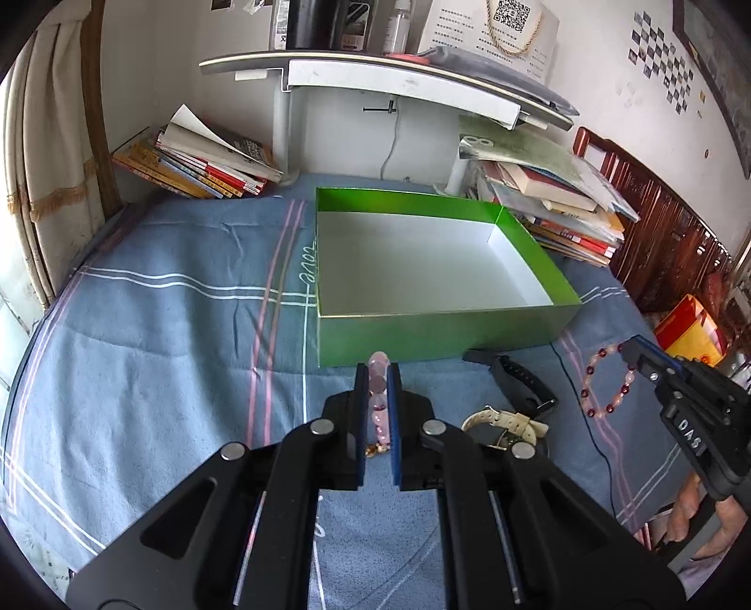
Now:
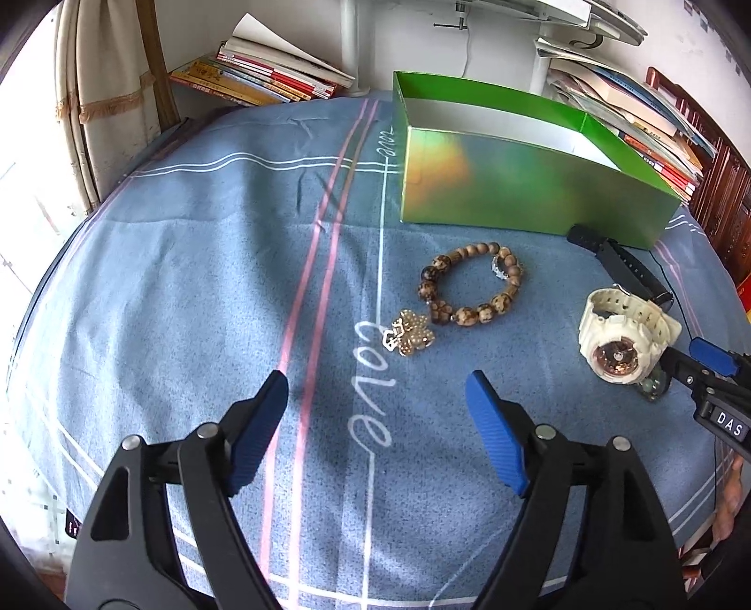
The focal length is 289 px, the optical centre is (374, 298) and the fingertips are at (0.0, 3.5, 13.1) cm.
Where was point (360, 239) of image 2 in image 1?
[287, 386]
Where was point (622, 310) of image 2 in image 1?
[494, 421]
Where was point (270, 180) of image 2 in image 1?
[209, 312]
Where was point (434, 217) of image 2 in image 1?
[345, 360]
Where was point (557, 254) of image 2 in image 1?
[452, 377]
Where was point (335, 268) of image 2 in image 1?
[271, 413]
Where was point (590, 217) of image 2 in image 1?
[492, 330]
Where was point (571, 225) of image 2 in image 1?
[469, 345]
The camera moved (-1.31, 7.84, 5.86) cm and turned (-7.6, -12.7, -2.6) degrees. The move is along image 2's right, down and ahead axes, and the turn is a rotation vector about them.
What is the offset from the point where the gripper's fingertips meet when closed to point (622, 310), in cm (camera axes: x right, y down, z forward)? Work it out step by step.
In image 1: (494, 421)
Lens distortion: too large to triangulate
Depth ≈ 13.9 cm
Right of the camera ≈ 16.4 cm
Down from the camera ≈ 0.8 cm
Offset = (right, down, depth) - fingertips = (16.4, 0.8, 13.9) - (0.0, 3.5, 13.1) = (16.4, -2.7, 0.8) cm
Between the fingers? no
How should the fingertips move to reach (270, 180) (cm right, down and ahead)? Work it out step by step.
In image 1: (209, 312)
Lens distortion: too large to triangulate
Depth ≈ 23.5 cm
Right of the camera ≈ -9.5 cm
Down from the camera ≈ -10.6 cm
Offset = (right, down, depth) - fingertips = (-9.5, -10.6, 23.5) - (0.0, 3.5, 13.1) = (-9.5, -14.1, 10.4) cm
Between the fingers? no
